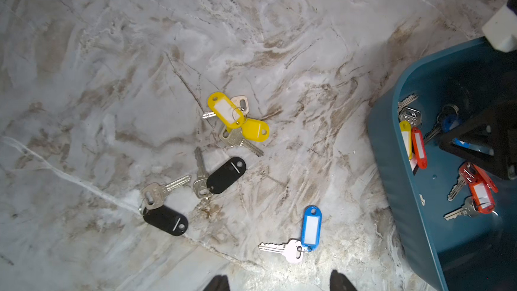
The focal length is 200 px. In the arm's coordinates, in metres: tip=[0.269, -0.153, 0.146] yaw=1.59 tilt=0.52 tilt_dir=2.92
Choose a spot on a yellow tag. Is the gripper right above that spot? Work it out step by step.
Yellow tag: at (228, 111)
Where the gripper would land: (265, 222)
Offset right in the image ≈ -0.041 m
Offset up in the image ≈ 0.116 m
Image right, in the arm's axes = (cos(yaw), sin(yaw)) = (cos(1.59), sin(1.59)) = (-0.019, 1.000)
Image up, in the arm's axes = (-sin(yaw), cos(yaw)) = (-1.000, -0.019)
Move = offset right * image right + offset up * image up = -0.041 * (-0.019, 1.000) + 0.116 * (-1.000, -0.019) = (-0.115, -0.043) m
Goal = tip + move = (0.269, -0.153) + (-0.115, -0.043) = (0.154, -0.196) m
Distance to move = sqrt((-0.115)^2 + (-0.043)^2) = 0.123 m
Lined up (within 0.02 m)? 0.123 >= 0.02, so no
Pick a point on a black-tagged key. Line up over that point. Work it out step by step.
Black-tagged key: at (225, 175)
Where the gripper would land: (265, 222)
Offset right in the image ≈ -0.044 m
Offset up in the image ≈ 0.051 m
Image right, in the arm's axes = (cos(yaw), sin(yaw)) = (cos(1.59), sin(1.59)) = (-0.019, 1.000)
Image up, in the arm's axes = (-sin(yaw), cos(yaw)) = (-1.000, -0.019)
Move = offset right * image right + offset up * image up = -0.044 * (-0.019, 1.000) + 0.051 * (-1.000, -0.019) = (-0.050, -0.045) m
Goal = tip + move = (0.269, -0.153) + (-0.050, -0.045) = (0.219, -0.198) m
Distance to move = sqrt((-0.050)^2 + (-0.045)^2) = 0.067 m
Already lined up (within 0.02 m)? 0.067 >= 0.02, so no
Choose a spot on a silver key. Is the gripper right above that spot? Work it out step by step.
Silver key: at (288, 249)
Where the gripper would land: (265, 222)
Offset right in the image ≈ 0.027 m
Offset up in the image ≈ -0.031 m
Image right, in the arm's axes = (cos(yaw), sin(yaw)) = (cos(1.59), sin(1.59)) = (-0.019, 1.000)
Image up, in the arm's axes = (-sin(yaw), cos(yaw)) = (-1.000, -0.019)
Move = offset right * image right + offset up * image up = 0.027 * (-0.019, 1.000) + (-0.031) * (-1.000, -0.019) = (0.030, 0.028) m
Goal = tip + move = (0.269, -0.153) + (0.030, 0.028) = (0.299, -0.125) m
Distance to move = sqrt(0.030^2 + 0.028^2) = 0.041 m
Lined up (within 0.02 m)? 0.041 >= 0.02, so no
